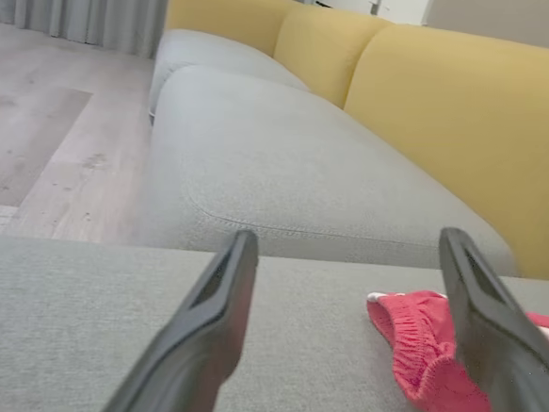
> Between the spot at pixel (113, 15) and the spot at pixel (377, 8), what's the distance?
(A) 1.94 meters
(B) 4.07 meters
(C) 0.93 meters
(A)
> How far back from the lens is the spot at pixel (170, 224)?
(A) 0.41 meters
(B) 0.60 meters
(B)
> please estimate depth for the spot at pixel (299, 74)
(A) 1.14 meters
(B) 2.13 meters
(B)
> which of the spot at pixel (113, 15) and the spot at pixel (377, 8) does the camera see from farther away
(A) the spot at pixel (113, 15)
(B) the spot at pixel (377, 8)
(A)
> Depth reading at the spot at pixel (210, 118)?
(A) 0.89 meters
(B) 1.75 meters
(A)
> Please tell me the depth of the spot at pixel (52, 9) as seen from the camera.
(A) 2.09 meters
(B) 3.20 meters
(B)
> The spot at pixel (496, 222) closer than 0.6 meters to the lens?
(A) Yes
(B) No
(B)
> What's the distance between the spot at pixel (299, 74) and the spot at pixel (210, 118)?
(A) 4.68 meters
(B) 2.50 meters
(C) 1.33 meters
(C)
